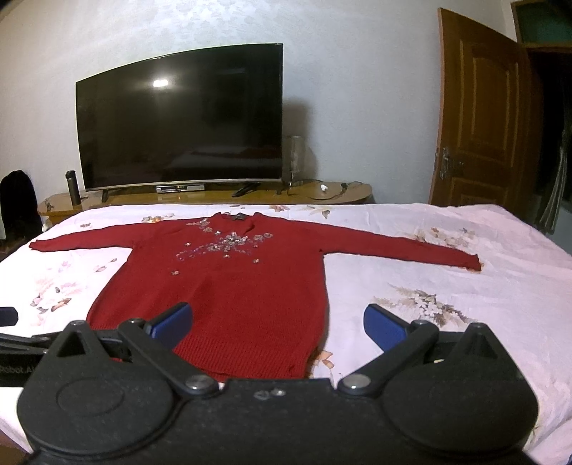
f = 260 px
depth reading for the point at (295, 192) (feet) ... 4.3
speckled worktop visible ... No.
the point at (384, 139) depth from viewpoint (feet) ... 4.7
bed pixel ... (465, 229)
